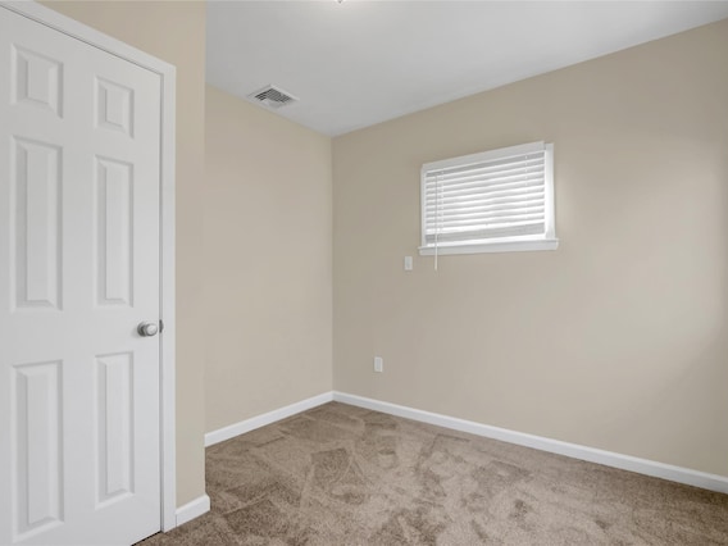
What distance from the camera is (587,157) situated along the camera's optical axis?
8.33ft

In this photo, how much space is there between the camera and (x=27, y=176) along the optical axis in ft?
4.91

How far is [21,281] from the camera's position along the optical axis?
58.5 inches

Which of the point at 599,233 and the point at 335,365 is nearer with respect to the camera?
the point at 599,233

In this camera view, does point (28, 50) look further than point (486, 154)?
No

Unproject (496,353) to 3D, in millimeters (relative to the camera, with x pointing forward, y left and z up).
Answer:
(2910, -980, -590)

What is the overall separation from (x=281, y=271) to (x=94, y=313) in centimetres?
182

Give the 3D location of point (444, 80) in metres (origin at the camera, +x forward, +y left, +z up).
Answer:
(2.83, -0.58, 1.38)

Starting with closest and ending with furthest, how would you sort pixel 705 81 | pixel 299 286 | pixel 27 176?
pixel 27 176
pixel 705 81
pixel 299 286

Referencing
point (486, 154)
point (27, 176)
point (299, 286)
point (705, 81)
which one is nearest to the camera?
point (27, 176)

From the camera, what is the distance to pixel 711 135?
2155 mm

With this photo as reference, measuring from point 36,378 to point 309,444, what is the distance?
1.77 m

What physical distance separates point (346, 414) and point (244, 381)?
93 cm

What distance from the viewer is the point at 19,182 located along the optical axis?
1.48m

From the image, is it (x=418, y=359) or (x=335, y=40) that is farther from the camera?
(x=418, y=359)

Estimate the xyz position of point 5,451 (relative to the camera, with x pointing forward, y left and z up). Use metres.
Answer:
(1.45, 1.28, -0.64)

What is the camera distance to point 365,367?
12.0 ft

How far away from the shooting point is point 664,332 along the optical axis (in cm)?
228

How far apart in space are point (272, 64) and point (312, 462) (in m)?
2.60

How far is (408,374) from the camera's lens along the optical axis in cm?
337

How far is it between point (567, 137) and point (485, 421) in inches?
81.9

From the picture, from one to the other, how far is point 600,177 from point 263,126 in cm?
252

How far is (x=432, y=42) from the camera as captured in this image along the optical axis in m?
2.40
